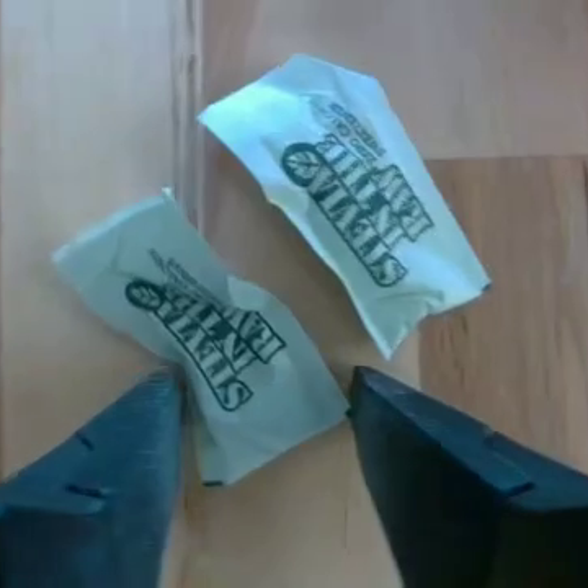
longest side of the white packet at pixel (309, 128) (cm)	6
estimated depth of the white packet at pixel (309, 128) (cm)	10
